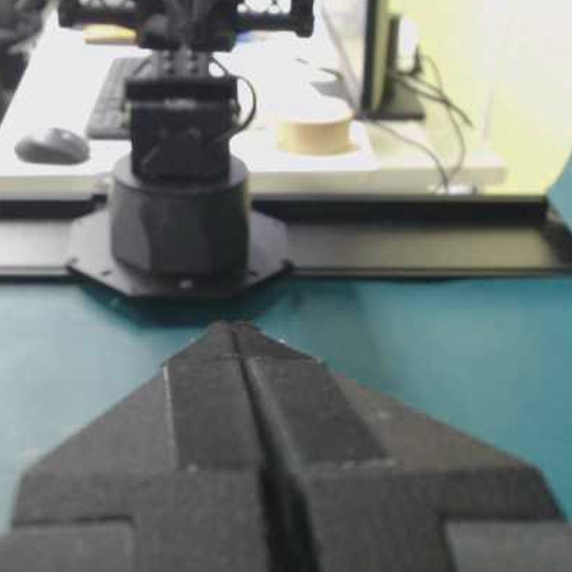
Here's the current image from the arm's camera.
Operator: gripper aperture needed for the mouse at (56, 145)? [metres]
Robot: Something like 0.039 metres.
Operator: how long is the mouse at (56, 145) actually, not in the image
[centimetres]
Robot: My estimate is 8.0 centimetres.
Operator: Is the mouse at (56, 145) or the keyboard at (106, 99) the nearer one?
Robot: The mouse is closer to the camera.
